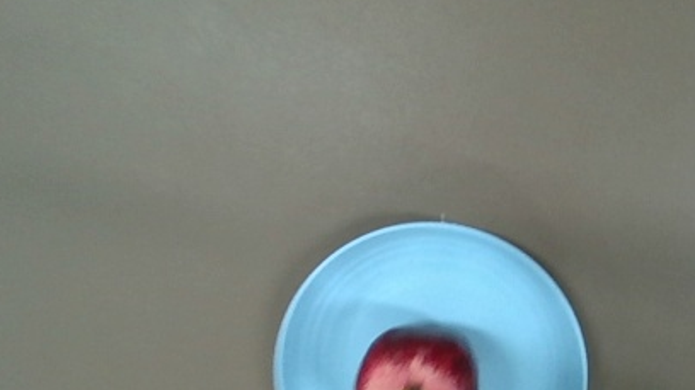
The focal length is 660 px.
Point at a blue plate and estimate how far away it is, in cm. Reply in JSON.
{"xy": [452, 276], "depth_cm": 42.6}
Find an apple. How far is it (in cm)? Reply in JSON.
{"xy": [418, 372], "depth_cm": 35.6}
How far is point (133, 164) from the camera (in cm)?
43.5
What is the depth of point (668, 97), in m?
0.40
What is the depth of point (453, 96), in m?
0.41
